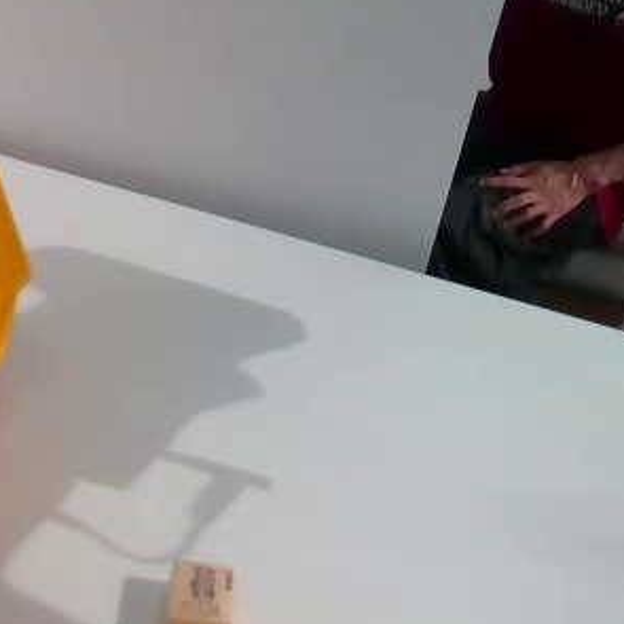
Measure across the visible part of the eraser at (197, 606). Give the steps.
True size ≈ 2.2 cm
Edge pixels: (169, 604), (234, 609)
Size in pixels = √((234 − 169)² + (609 − 604)²) = 65 px
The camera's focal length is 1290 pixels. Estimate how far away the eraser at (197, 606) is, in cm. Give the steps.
Depth = focal length × true size ÷ size in pixels = 1290 × 2.2 ÷ 65 = 43.7 cm
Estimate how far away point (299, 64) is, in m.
0.851
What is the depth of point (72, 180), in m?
0.834
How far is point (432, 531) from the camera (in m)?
0.552
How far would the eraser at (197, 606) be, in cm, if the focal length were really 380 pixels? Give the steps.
Depth = focal length × true size ÷ size in pixels = 380 × 2.2 ÷ 65 = 12.9 cm
